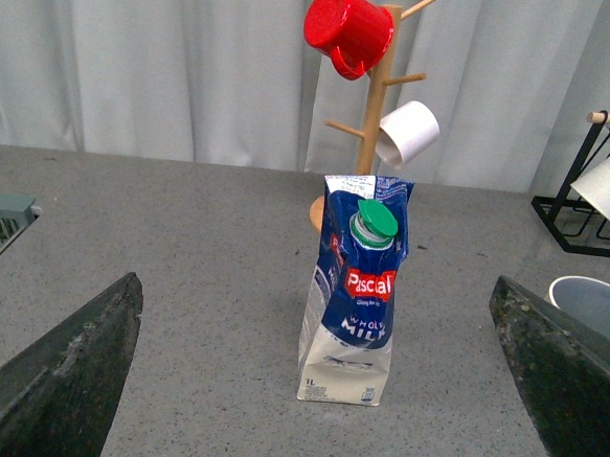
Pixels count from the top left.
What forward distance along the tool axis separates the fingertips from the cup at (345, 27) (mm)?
363 mm.

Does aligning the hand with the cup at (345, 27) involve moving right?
Yes.

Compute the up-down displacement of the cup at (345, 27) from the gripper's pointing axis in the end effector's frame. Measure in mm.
21 mm up.

